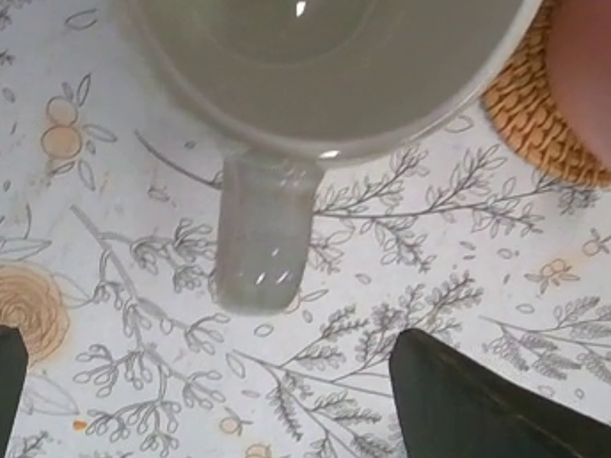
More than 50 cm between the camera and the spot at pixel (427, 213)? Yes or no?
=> No
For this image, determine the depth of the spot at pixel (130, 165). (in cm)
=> ~22.1 cm
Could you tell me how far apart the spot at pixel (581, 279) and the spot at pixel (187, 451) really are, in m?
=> ~0.157 m
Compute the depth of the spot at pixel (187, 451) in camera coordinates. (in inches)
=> ~10.1 in
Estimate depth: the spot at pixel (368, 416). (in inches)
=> ~10.3 in
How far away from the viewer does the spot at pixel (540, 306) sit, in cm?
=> ~25.8 cm
